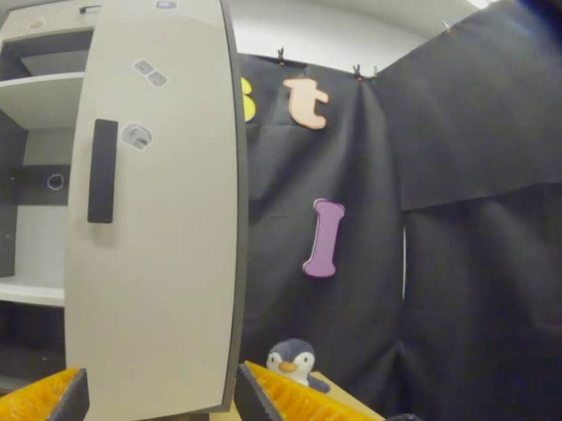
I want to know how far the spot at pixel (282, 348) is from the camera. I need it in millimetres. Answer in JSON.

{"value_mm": 658}

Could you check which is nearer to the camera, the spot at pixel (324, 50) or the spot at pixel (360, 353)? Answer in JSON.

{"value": "spot at pixel (360, 353)"}

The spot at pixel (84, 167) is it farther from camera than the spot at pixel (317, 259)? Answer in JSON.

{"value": false}

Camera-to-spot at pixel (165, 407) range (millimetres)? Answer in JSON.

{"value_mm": 382}

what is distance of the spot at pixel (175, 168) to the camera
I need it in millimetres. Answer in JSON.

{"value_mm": 450}

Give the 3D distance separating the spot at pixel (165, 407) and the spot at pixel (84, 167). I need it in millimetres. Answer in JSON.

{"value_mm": 443}

